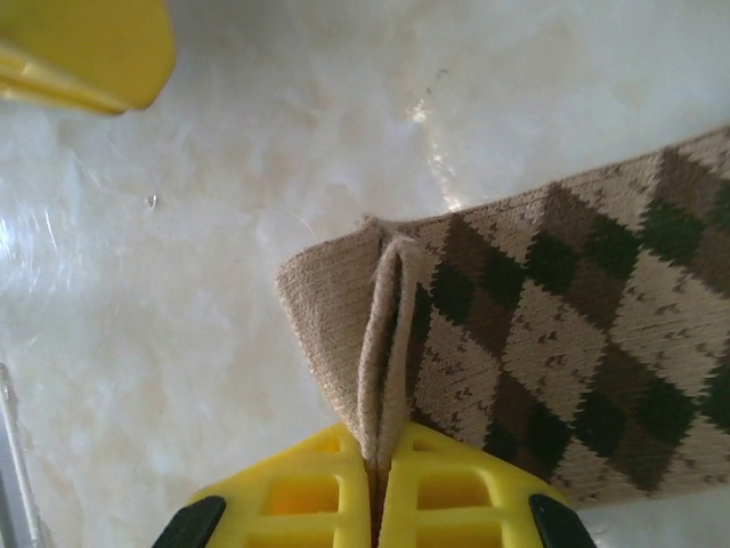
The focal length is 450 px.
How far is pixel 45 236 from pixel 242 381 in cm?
10.2

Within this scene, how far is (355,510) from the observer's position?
0.061 meters

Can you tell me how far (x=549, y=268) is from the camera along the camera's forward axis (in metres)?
0.112

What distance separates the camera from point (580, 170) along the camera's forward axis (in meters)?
0.119

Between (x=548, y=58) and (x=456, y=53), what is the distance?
2.5cm

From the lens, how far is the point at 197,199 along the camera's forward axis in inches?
6.01

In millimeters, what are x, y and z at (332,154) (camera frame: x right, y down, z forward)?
(-10, -39, 139)

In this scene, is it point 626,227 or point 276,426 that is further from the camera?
point 276,426

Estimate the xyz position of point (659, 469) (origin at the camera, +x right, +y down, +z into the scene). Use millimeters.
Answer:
(69, 45, 104)

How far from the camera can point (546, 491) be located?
6.5cm

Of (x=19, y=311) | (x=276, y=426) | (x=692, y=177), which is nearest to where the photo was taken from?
(x=692, y=177)

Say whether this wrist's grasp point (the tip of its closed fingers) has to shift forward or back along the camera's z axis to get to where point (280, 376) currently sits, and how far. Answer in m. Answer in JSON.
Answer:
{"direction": "forward", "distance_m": 0.047}

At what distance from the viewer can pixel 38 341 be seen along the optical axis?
0.170 meters

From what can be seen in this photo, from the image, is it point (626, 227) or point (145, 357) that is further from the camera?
point (145, 357)

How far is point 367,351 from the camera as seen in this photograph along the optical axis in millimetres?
82

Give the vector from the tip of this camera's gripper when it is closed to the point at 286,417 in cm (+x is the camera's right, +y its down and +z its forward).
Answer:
(-2.5, 0.8, 4.6)

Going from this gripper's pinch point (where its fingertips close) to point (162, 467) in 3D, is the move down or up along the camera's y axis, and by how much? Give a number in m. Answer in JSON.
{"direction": "down", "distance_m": 0.029}

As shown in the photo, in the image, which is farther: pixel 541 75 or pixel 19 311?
pixel 19 311

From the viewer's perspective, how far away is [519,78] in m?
0.125

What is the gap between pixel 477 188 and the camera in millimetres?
126

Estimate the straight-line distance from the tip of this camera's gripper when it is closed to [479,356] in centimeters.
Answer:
3.9

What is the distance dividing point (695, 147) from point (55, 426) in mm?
221

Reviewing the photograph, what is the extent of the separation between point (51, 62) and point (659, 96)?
133mm

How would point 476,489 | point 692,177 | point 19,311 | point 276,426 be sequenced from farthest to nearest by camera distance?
1. point 19,311
2. point 276,426
3. point 692,177
4. point 476,489

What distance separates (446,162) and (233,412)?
102 millimetres

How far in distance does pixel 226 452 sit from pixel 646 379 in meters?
0.122

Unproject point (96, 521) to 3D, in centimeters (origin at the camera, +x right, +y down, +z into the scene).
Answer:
(-9.6, 8.6, 15.8)
